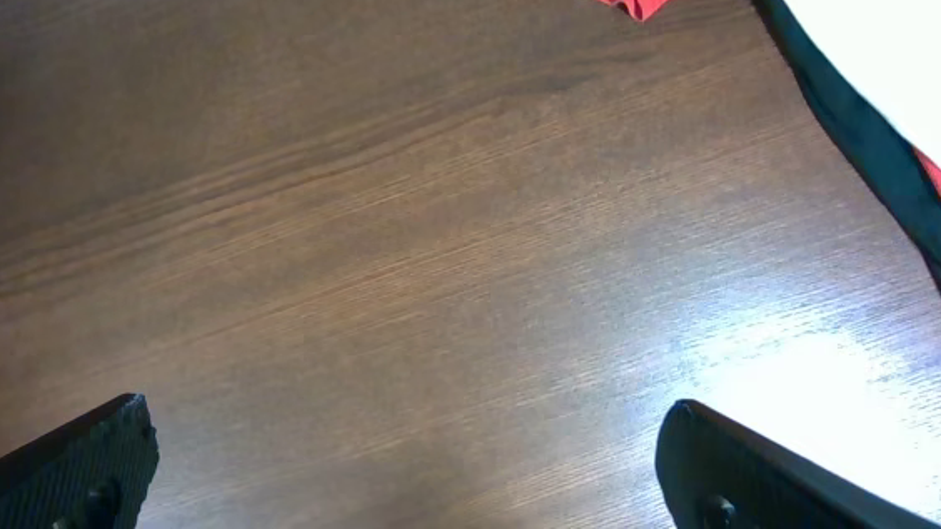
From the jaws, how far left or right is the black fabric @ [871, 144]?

11.4 in to the right

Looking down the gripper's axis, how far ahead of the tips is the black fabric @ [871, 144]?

about 10.1 in

